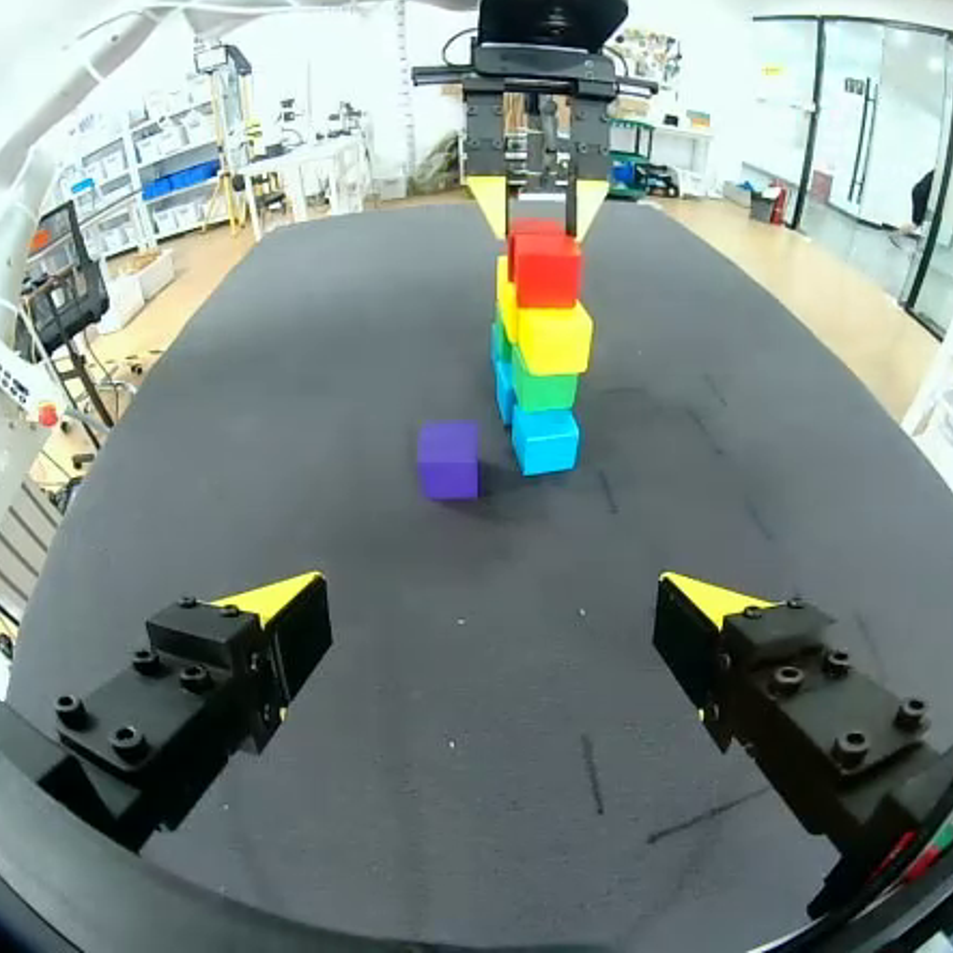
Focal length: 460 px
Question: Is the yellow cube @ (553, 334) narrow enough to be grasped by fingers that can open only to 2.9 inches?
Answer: Yes.

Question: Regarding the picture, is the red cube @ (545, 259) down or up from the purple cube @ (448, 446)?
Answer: up

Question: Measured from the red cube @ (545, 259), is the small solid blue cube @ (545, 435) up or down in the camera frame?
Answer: down

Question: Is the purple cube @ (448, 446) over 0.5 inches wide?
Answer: Yes.

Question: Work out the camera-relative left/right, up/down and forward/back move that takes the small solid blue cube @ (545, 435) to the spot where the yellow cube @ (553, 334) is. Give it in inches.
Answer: right: 0.1, up: 1.9, back: 1.0

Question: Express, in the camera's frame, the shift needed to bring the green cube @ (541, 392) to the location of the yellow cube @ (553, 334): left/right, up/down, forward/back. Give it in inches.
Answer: right: 0.2, up: 1.0, back: 1.0

